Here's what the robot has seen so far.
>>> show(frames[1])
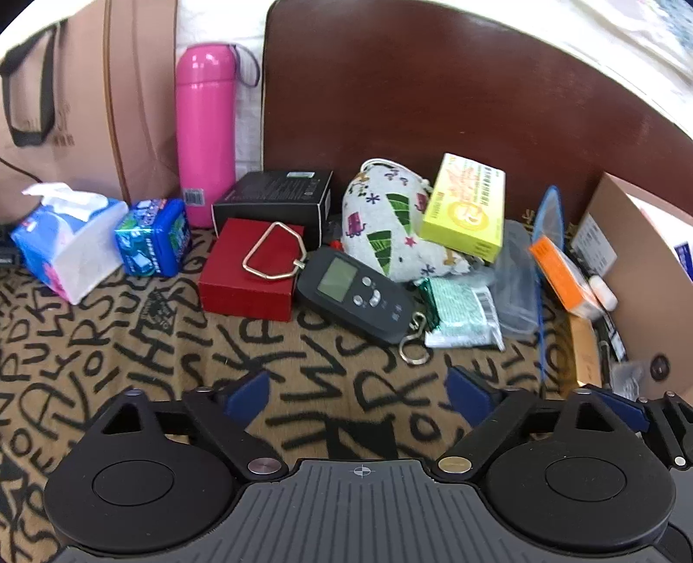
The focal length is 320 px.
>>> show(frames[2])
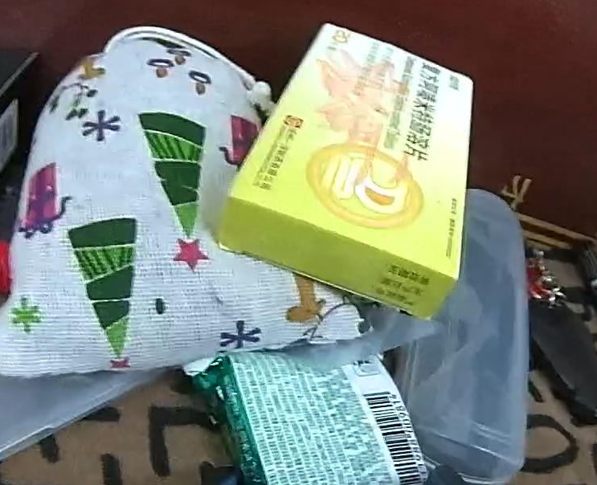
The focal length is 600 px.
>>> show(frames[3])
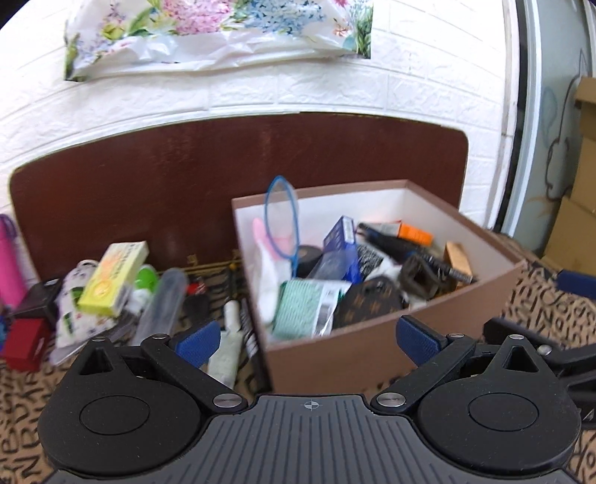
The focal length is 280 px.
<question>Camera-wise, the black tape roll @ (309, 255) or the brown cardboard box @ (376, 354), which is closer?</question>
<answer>brown cardboard box</answer>
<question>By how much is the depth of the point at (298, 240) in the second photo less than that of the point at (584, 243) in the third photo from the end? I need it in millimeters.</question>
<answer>173</answer>
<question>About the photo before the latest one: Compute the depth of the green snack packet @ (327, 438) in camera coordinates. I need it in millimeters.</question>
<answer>154</answer>
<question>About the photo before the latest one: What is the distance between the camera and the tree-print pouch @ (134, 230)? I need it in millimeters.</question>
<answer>163</answer>
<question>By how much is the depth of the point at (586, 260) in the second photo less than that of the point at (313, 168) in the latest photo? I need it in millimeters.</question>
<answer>98</answer>
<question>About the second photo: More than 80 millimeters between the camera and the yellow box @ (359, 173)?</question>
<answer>Yes.</answer>
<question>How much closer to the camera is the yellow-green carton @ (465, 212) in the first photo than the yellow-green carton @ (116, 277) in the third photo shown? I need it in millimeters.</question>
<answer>43</answer>
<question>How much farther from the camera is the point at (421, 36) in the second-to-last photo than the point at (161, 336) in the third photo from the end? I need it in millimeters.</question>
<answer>44</answer>
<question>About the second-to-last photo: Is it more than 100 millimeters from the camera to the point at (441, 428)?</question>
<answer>Yes.</answer>
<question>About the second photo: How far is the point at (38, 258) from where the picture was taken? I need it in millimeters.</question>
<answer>158</answer>
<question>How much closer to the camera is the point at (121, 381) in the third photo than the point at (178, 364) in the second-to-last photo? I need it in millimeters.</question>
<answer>110</answer>
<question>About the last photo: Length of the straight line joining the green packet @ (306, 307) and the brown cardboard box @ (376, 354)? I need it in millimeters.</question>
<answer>76</answer>
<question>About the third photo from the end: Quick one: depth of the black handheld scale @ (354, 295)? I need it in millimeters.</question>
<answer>229</answer>
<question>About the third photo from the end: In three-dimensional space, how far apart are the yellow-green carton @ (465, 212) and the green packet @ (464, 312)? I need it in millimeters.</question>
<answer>86</answer>
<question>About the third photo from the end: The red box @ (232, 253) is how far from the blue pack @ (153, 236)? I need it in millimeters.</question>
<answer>73</answer>
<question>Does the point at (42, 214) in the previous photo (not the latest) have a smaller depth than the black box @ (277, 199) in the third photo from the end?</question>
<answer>Yes.</answer>
